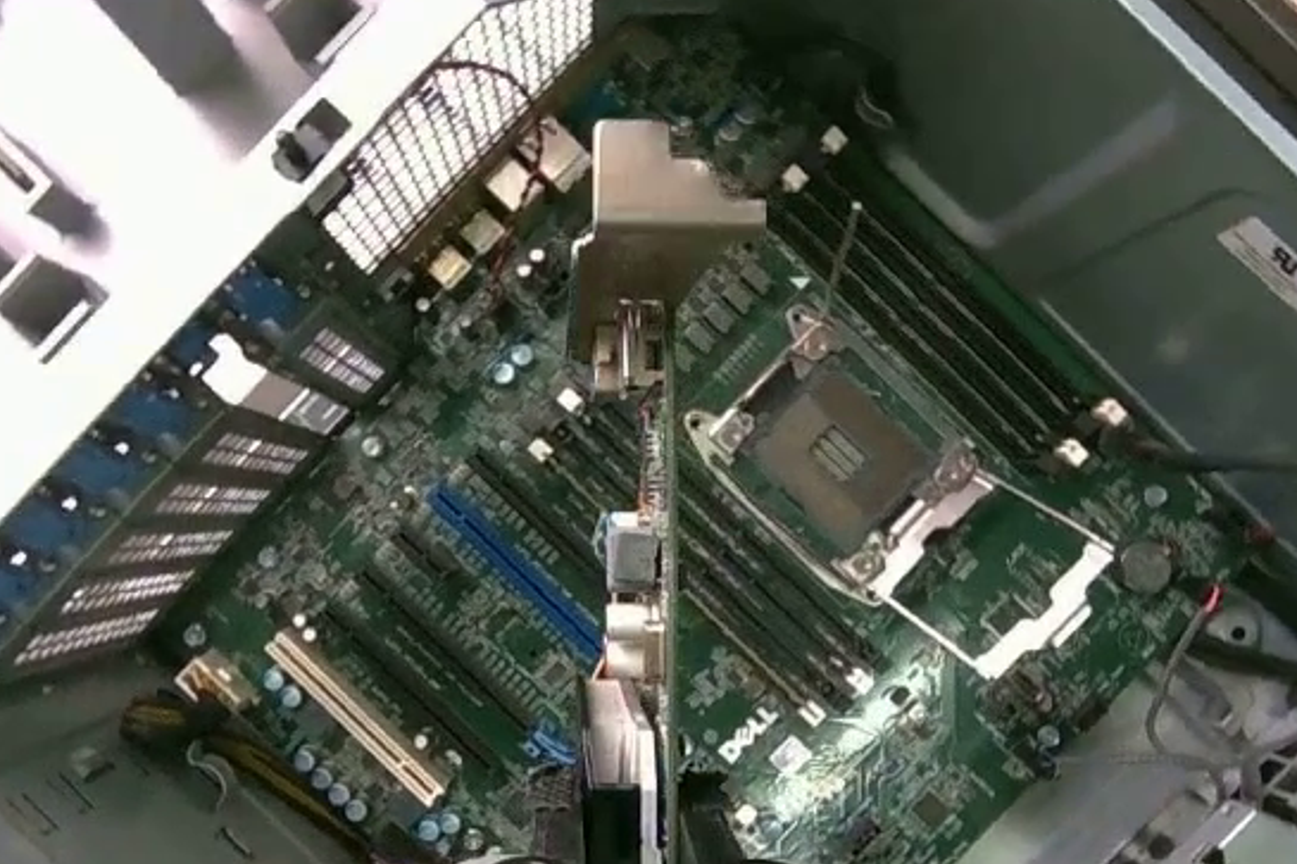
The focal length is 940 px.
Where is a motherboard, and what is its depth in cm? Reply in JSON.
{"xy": [926, 574], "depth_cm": 35.8}
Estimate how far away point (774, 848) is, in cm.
35.8
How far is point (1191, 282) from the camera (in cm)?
28.0
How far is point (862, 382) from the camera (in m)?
0.36
